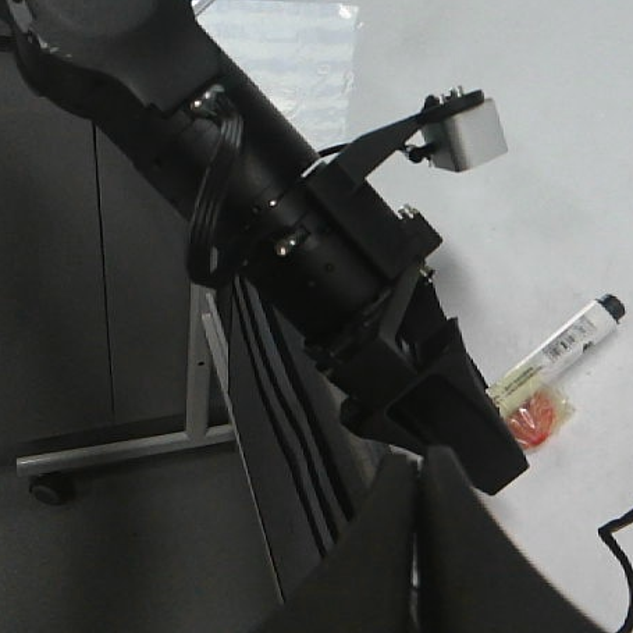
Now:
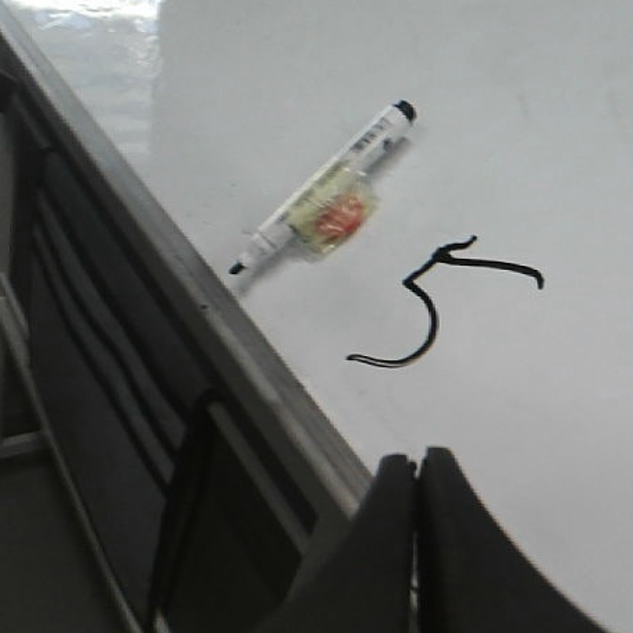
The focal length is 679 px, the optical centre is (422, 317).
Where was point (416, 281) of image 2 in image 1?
[615, 535]
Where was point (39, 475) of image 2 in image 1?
[236, 464]
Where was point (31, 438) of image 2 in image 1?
[230, 431]
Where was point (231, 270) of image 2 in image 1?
hidden
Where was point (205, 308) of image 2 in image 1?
hidden
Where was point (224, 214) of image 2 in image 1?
hidden
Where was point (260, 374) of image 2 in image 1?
hidden
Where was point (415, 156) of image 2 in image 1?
[621, 355]
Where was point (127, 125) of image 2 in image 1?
hidden
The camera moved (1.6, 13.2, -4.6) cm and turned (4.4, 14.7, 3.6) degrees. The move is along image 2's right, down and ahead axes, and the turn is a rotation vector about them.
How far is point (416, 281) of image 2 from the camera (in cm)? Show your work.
Same point in image 1: (615, 535)
Lens distortion: small
With the camera's turn undone = (615, 535) rotated by (-4.4, -14.7, -3.6) degrees = (453, 577)
Parallax in y = 577 - 281 = 296 px
Pixels from centre = 577 - 317 = 260 px
Depth = (focal length * move down - pixels from centre * move ahead) / parallax = (679 * 13.2 - 260 * (-4.6)) / 296 = (8962.8 - (-1196)) / 296 = 10158.8 / 296 = 34.3 cm
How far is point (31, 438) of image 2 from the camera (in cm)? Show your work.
Same point in image 1: (230, 431)
Lens distortion: small
With the camera's turn undone = (230, 431) rotated by (-4.4, -14.7, -3.6) degrees = (27, 522)
Parallax in y = 522 - 438 = 84 px
Pixels from centre = 522 - 317 = 205 px
Depth = (focal length * move down - pixels from centre * move ahead) / parallax = (679 * 13.2 - 205 * (-4.6)) / 84 = (8962.8 - (-943)) / 84 = 9905.8 / 84 = 117.9 cm
